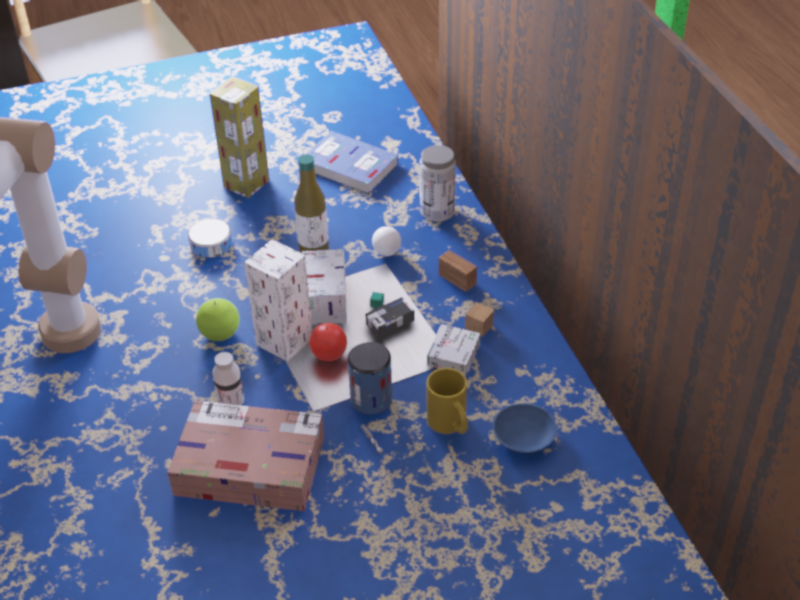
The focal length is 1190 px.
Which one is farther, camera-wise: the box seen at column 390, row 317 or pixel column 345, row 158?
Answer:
Pixel column 345, row 158, I'd say.
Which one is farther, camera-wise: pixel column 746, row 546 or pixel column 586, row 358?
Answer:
Pixel column 586, row 358, I'd say.
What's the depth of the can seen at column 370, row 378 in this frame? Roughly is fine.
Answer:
Estimated at 2.0 m.
